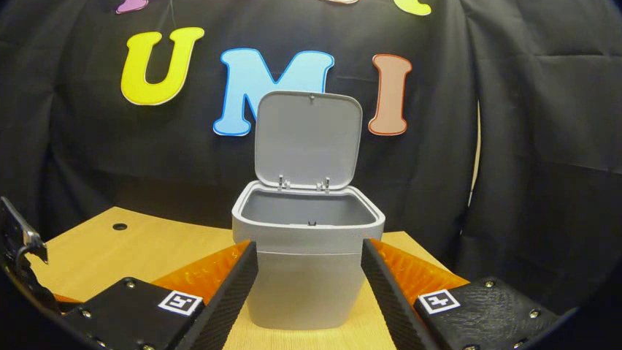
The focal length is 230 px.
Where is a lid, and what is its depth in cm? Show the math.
Position in the image: (309, 123)
Endpoints: (254, 137), (359, 143)
Span in pixels = √((359 − 254)² + (143 − 137)²) = 105 px
True span ≈ 19.5 cm
Depth = focal length × true span ÷ span in pixels = 230 × 19.5 ÷ 105 = 42.7 cm
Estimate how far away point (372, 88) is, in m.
0.70
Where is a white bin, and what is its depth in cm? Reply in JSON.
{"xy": [305, 216], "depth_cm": 45.1}
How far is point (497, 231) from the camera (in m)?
0.55
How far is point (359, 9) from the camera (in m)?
0.68
